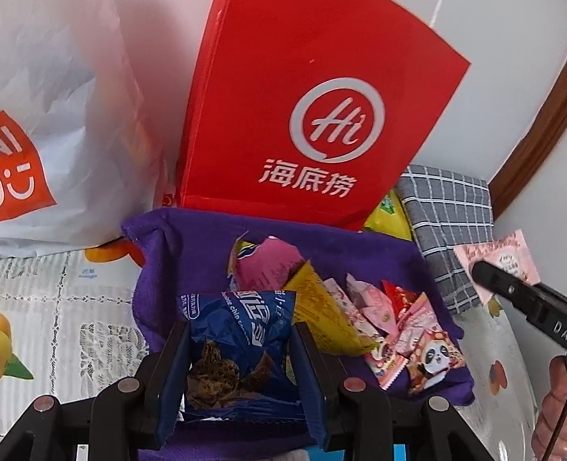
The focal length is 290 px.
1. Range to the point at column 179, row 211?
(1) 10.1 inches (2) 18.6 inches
1
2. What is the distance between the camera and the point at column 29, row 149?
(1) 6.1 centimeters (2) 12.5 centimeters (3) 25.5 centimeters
2
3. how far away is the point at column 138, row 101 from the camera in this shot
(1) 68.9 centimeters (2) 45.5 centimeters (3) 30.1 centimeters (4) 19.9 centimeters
4
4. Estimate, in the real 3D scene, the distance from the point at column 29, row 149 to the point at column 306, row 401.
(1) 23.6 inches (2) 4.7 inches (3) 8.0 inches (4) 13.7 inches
3
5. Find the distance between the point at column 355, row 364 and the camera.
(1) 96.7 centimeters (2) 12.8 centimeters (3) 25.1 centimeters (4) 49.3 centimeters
3
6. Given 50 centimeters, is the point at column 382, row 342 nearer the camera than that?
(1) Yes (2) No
1
